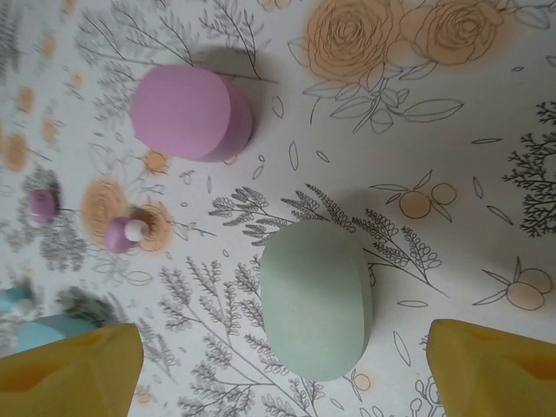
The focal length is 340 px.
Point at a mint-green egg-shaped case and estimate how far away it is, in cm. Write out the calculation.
Pixel: (314, 299)
Edge pixels: (310, 219), (322, 380)
Size in the image = sqrt((322 - 310)^2 + (380 - 219)^2) = 161 px
Physical size: about 6.0 cm
Distance = focal length * physical size / size in the image = 340 * 6.0 / 161 = 12.7 cm
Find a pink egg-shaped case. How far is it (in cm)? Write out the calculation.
Pixel: (190, 113)
Edge pixels: (181, 156), (203, 69)
Size in the image = sqrt((203 - 181)^2 + (156 - 69)^2) = 90 px
Physical size: about 3.9 cm
Distance = focal length * physical size / size in the image = 340 * 3.9 / 90 = 14.7 cm
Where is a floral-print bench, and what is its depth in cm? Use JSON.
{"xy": [486, 130], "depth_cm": 12.1}
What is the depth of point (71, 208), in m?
0.222
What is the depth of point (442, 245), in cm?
12.7
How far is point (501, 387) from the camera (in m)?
0.065
